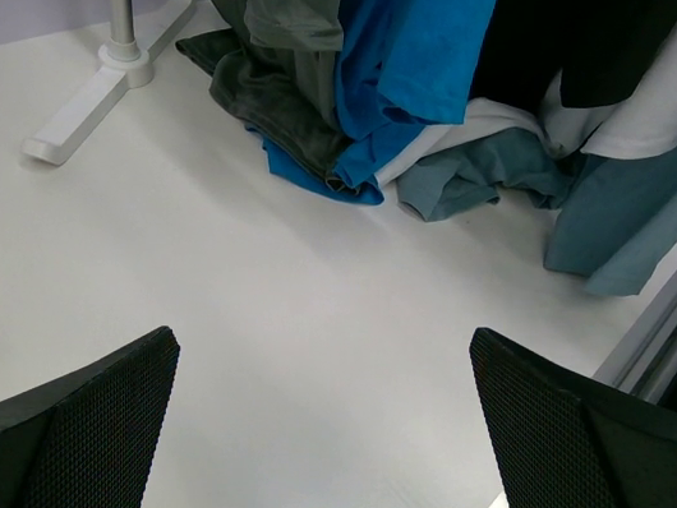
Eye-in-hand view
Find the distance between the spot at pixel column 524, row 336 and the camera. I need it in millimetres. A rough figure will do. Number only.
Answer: 451
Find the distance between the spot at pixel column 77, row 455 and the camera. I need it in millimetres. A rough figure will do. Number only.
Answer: 90
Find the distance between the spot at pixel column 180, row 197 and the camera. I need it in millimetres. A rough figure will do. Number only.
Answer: 482
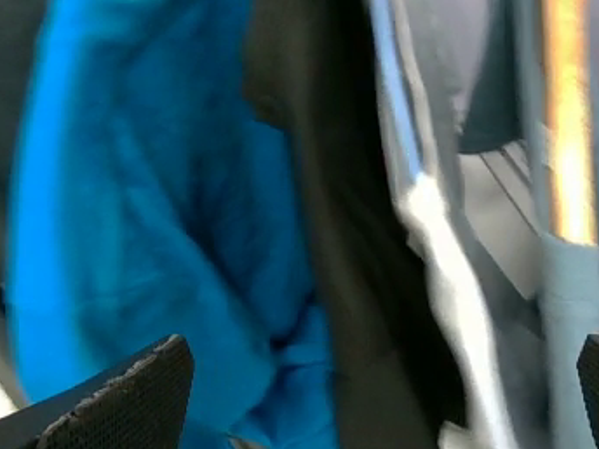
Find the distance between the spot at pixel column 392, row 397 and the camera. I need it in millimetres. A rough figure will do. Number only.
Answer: 249
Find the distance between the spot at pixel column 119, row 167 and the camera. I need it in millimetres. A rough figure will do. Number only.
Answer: 311
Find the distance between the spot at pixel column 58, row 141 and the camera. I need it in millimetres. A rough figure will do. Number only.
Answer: 285
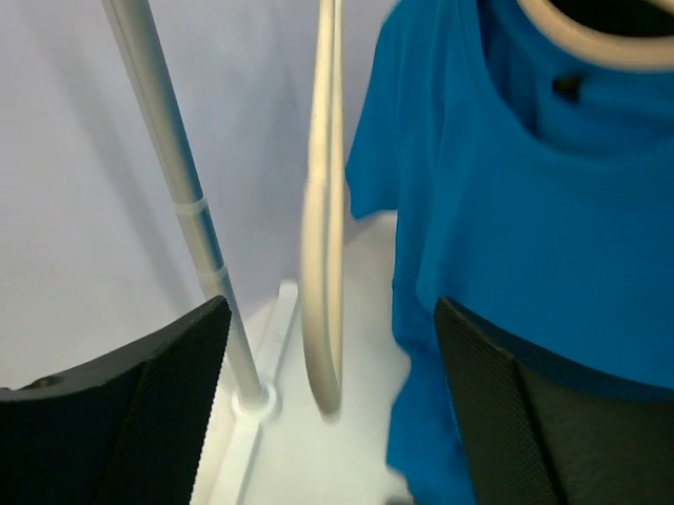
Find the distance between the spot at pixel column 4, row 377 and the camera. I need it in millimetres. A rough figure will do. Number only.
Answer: 374
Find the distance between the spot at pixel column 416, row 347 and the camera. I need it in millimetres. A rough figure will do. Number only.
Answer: 525
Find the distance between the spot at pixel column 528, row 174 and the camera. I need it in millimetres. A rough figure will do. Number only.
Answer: 244
